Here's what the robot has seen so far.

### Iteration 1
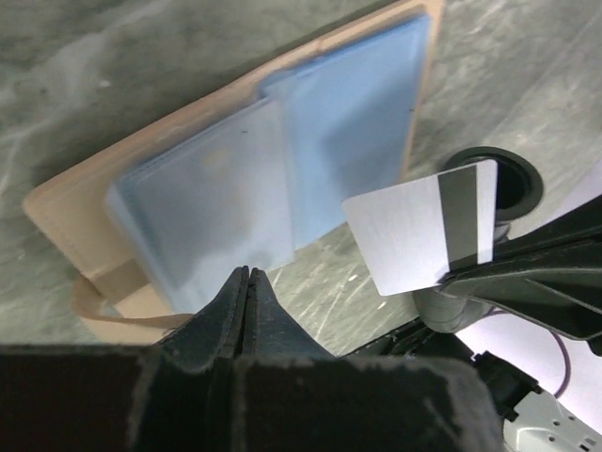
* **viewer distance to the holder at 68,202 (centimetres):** 10.7
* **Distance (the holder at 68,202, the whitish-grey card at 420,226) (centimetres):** 12.9
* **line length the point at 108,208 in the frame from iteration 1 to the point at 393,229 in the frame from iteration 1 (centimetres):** 10.9
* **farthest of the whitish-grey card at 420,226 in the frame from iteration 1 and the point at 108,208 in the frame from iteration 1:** whitish-grey card at 420,226 in the frame from iteration 1

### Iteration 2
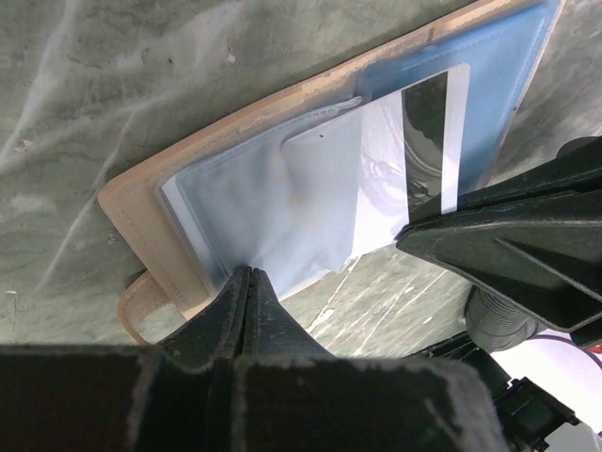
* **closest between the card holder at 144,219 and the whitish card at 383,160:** card holder
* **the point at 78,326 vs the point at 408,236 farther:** point at 408,236

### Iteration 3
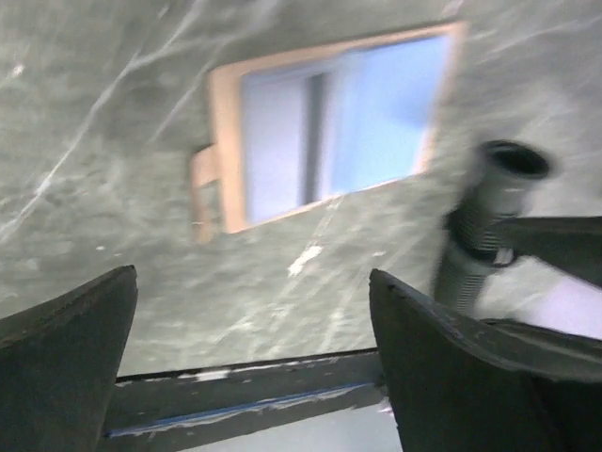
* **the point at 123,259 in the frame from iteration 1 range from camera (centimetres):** 13.2

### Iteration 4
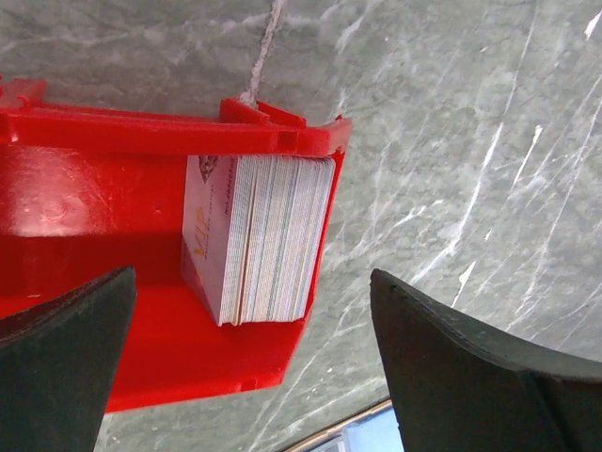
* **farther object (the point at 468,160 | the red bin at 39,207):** point at 468,160
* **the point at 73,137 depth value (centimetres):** 11.4
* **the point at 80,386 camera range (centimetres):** 10.1

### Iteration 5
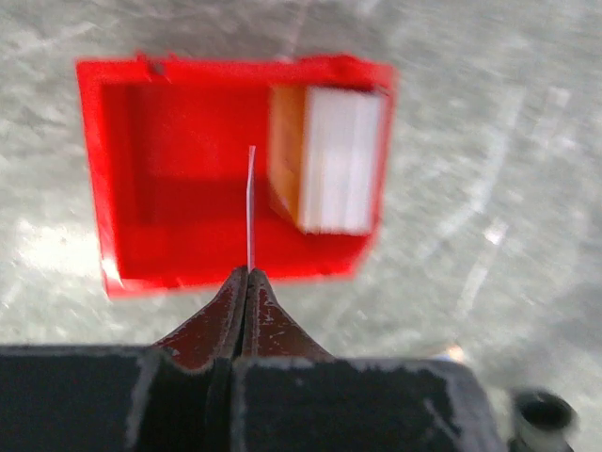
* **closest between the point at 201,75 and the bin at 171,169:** point at 201,75
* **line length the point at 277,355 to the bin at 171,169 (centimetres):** 22.0
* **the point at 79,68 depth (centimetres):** 16.5

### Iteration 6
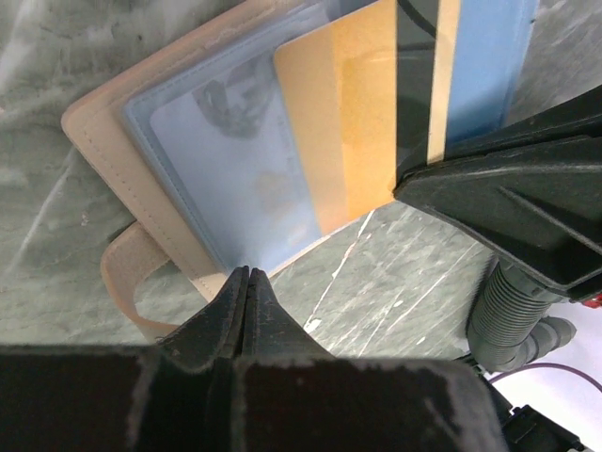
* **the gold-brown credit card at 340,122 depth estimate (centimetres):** 13.2
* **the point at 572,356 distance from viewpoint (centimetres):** 70.4
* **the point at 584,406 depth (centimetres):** 68.3
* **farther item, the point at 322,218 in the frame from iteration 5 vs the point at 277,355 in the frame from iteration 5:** point at 322,218 in the frame from iteration 5
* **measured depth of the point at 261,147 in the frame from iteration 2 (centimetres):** 11.1
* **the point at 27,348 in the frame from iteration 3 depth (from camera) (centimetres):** 7.8
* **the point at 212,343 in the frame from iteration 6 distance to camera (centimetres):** 7.9
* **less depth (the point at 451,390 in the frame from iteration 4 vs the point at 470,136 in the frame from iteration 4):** point at 451,390 in the frame from iteration 4
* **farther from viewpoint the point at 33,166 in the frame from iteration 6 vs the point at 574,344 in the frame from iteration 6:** point at 574,344 in the frame from iteration 6
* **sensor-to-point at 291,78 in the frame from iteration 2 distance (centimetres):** 10.8
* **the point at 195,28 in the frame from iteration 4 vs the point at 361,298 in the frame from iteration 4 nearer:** point at 195,28 in the frame from iteration 4
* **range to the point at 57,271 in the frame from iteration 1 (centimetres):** 12.8
